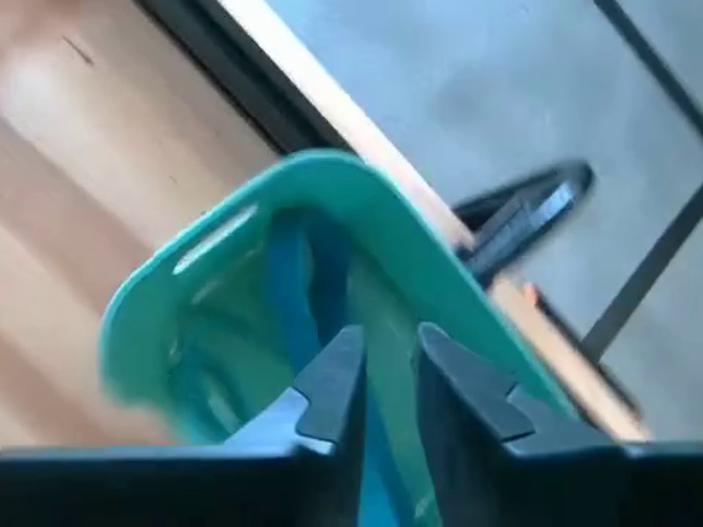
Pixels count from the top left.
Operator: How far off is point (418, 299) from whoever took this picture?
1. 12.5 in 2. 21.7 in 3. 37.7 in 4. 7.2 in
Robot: 4.
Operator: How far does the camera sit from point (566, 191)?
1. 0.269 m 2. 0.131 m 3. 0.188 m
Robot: 3.
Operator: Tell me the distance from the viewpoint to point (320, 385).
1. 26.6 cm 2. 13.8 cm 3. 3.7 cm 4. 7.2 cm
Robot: 4.
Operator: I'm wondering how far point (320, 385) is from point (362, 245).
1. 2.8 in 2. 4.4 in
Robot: 2.
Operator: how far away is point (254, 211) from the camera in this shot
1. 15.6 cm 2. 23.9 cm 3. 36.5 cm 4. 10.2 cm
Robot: 1.
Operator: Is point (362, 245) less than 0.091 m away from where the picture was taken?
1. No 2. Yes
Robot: 1.
